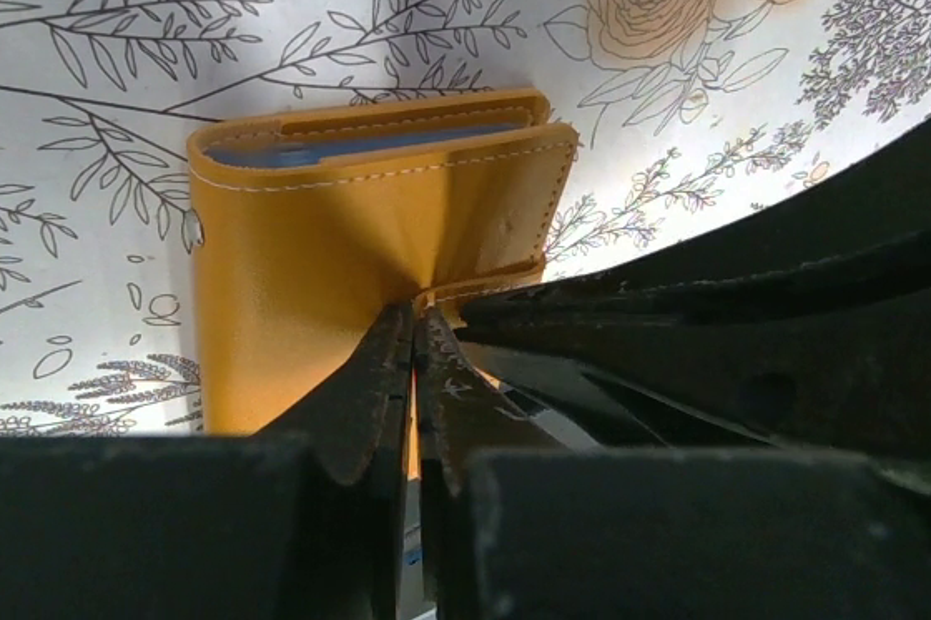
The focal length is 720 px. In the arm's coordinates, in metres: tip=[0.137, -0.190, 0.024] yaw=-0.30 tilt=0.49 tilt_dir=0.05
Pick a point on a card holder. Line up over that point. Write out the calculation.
Card holder: pixel (351, 231)
Where the gripper would land: (374, 265)
Offset right in the picture ≈ -0.010 m
Offset up in the picture ≈ 0.026 m
Picture right, in the arm's axes = (cos(yaw), sin(yaw)) = (cos(-0.30), sin(-0.30)) = (0.955, -0.296)
Picture up, in the arm's axes = (-sin(yaw), cos(yaw)) = (0.296, 0.955)
Move = offset right * picture right + offset up * picture up = -0.010 * (0.955, -0.296) + 0.026 * (0.296, 0.955) = (-0.002, 0.028) m
Goal = tip + move = (0.137, -0.190) + (-0.002, 0.028) = (0.135, -0.162) m
Distance to move = sqrt((-0.002)^2 + 0.028^2) = 0.028 m
Lined up before the move (within 0.02 m)? 0.028 >= 0.02, so no
